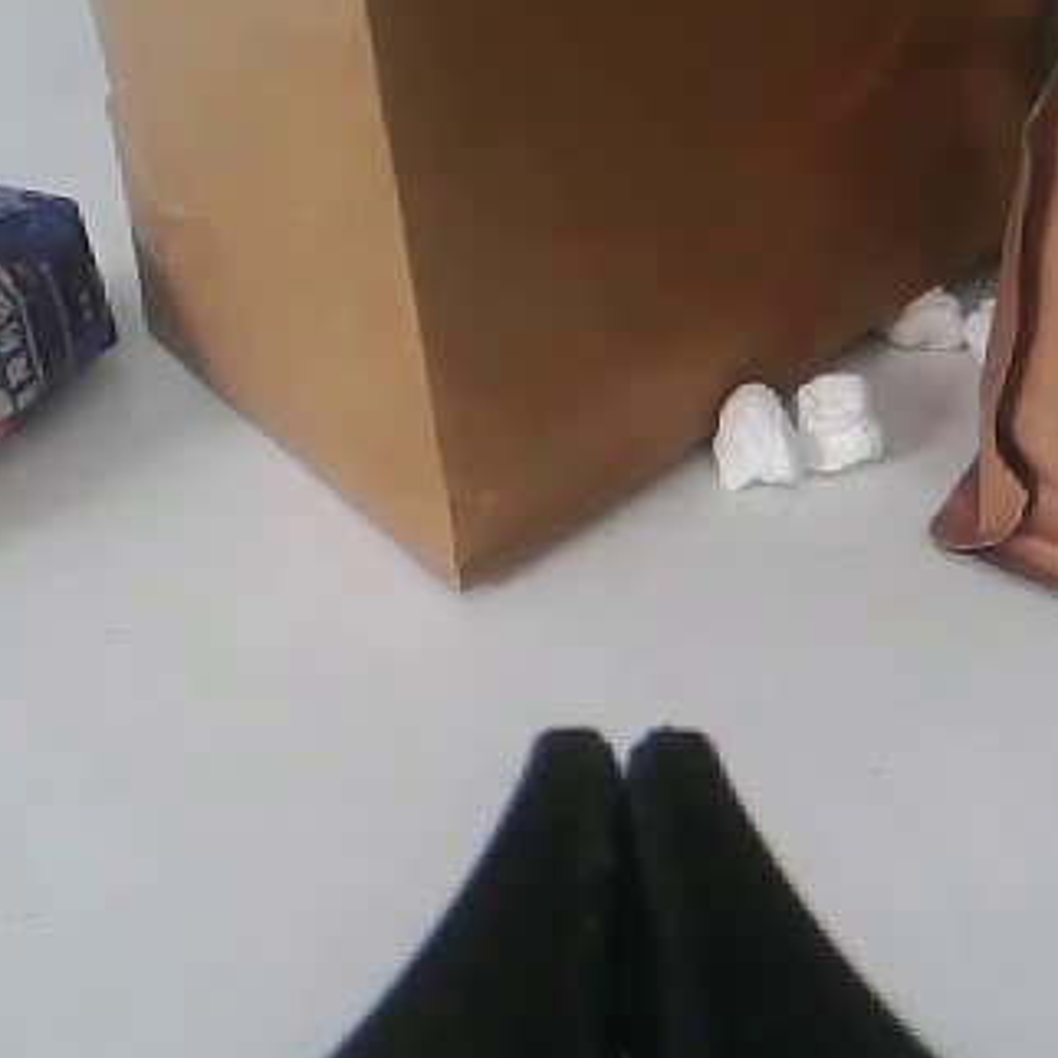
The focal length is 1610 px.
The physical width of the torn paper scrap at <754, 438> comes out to 2 cm.
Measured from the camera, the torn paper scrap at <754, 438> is 39 cm away.
